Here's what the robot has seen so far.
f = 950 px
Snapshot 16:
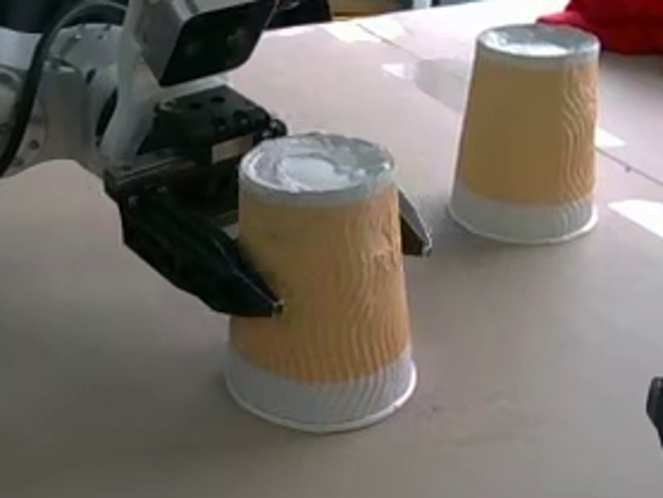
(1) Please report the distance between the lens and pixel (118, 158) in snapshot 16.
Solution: 369 mm
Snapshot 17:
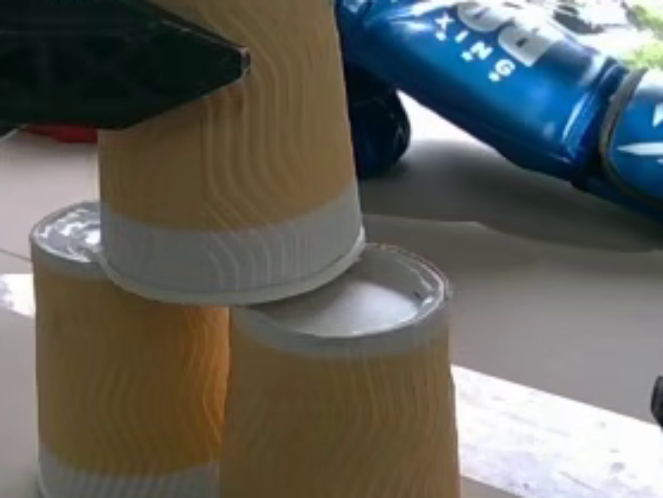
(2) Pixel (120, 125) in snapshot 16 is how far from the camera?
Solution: 368 mm
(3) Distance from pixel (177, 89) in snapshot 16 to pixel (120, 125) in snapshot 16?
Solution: 27 mm
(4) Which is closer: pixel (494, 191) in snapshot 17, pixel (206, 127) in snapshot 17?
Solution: pixel (206, 127) in snapshot 17
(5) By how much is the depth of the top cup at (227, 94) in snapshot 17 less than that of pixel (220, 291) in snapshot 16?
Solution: 116 mm
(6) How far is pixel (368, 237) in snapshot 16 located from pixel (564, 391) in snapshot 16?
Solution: 94 mm
